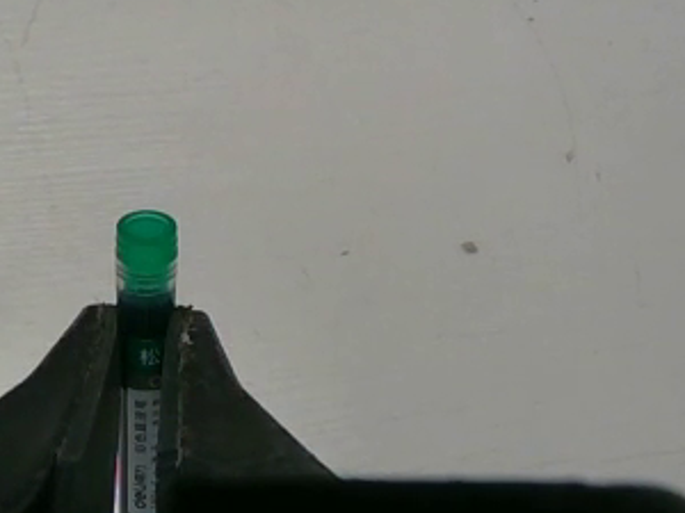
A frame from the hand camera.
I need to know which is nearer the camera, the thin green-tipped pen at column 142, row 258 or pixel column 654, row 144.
The thin green-tipped pen at column 142, row 258

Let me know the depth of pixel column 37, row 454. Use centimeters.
8.2 centimeters

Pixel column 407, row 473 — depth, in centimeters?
34.7 centimeters

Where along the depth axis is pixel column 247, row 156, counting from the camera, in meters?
0.383 meters

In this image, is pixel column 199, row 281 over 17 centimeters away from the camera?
Yes

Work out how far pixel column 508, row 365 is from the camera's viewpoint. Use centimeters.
37.9 centimeters

